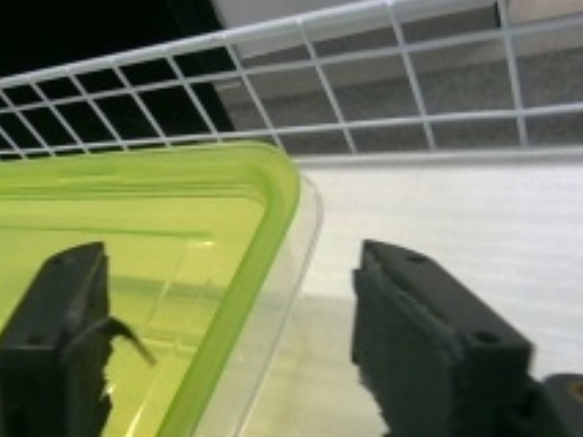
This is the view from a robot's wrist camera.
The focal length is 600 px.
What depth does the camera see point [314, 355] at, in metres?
0.154m

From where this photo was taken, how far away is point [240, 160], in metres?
0.139m

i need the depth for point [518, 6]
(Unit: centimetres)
166.1cm

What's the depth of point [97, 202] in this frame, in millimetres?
173mm

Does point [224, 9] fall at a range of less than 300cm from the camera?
yep

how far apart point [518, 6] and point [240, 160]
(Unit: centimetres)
170.5cm

